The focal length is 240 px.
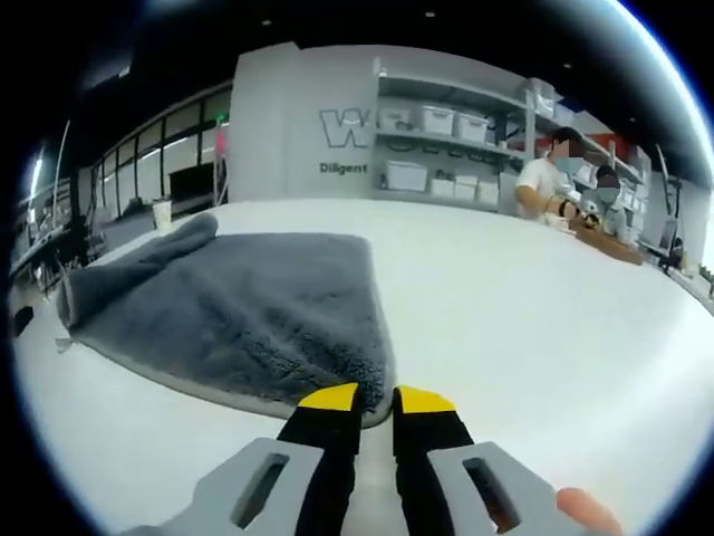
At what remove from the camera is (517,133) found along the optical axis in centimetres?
208.1

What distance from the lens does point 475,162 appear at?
2326 mm

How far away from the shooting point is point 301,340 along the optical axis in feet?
0.488

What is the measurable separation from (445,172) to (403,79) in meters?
1.188

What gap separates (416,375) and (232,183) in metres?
2.929

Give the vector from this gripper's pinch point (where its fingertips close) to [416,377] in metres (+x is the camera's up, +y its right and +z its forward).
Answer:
(-0.005, 0.018, 0.005)

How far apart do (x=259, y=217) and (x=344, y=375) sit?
61.2 cm

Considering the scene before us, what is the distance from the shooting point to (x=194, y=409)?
9.2 centimetres

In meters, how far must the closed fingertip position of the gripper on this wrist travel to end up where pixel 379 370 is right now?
0.006

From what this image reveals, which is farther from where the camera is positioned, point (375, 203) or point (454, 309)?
point (375, 203)

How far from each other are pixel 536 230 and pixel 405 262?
2.280ft

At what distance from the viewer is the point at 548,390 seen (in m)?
0.111

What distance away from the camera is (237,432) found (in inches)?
3.40

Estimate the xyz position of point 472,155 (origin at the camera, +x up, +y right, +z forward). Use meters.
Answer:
(1.433, 1.202, 2.294)

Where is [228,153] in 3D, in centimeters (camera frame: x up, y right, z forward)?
(144.0, -161.9, 207.7)

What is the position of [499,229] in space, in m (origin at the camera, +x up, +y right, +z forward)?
(0.142, 0.374, 0.597)

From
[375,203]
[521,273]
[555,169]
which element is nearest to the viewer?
[521,273]

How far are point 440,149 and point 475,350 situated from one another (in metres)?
2.705

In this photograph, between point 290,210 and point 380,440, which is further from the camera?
point 290,210

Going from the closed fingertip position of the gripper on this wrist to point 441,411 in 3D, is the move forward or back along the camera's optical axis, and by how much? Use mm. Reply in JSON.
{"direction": "back", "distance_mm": 47}

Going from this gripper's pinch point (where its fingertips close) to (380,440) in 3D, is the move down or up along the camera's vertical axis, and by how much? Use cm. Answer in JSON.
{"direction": "down", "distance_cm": 2.3}

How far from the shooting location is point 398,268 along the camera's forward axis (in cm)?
29.4

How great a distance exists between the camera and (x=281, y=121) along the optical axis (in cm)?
206.9

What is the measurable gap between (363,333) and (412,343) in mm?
38

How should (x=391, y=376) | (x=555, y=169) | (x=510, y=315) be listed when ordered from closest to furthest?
1. (x=391, y=376)
2. (x=510, y=315)
3. (x=555, y=169)

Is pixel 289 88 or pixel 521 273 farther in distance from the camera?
pixel 289 88

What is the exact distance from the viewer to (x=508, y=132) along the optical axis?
2.097m
